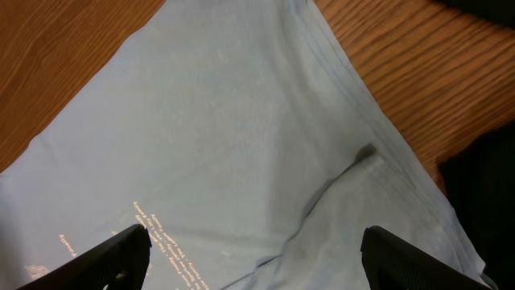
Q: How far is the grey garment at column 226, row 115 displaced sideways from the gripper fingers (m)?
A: 0.028 to the left
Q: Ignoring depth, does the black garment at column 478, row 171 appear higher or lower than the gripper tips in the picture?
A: higher
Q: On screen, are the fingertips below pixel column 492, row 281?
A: no
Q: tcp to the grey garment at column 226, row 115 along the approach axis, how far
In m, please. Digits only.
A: 0.163
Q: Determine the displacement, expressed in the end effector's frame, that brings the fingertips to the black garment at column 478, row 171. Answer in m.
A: 0.160 to the right, 0.024 down, 0.090 forward
